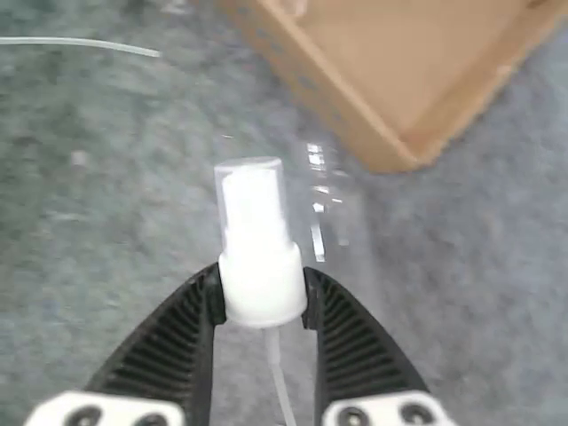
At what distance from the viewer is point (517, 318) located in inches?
10.08

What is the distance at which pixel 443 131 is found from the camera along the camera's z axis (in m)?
0.188

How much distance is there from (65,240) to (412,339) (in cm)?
20.6

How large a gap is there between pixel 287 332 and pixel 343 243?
6.1cm

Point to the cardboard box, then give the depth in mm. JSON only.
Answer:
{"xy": [405, 84], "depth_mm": 240}

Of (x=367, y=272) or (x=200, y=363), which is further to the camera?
(x=367, y=272)

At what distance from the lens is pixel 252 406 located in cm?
23.1

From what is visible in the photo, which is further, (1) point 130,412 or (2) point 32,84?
(2) point 32,84

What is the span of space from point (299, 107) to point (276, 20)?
65mm

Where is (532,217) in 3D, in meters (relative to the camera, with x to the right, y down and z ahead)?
(0.159, 0.004, 0.255)

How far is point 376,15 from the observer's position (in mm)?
236

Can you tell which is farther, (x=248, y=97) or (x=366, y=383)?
(x=248, y=97)

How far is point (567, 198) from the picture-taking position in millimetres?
258

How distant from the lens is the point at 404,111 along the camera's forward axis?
240 mm

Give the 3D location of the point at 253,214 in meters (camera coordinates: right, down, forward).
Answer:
(-0.008, 0.001, 0.116)

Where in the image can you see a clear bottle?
[330,207]

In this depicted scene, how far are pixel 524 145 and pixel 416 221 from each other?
8.5 centimetres

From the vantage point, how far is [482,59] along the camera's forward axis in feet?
0.795

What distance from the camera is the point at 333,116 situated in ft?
0.694
